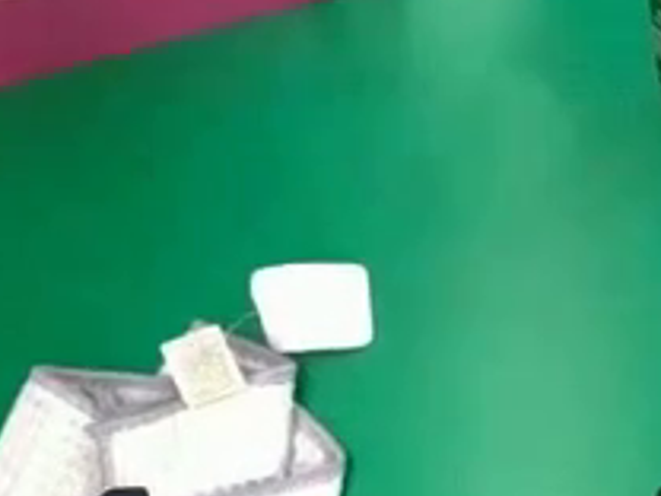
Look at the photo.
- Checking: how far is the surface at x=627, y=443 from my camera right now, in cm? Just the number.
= 36.8
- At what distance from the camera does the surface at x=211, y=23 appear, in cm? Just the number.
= 49.7
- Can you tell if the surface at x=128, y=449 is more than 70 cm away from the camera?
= no
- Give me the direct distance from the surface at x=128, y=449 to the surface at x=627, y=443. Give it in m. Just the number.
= 0.193
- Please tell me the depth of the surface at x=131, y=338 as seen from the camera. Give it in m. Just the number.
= 0.455
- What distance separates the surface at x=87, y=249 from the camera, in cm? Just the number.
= 48.2
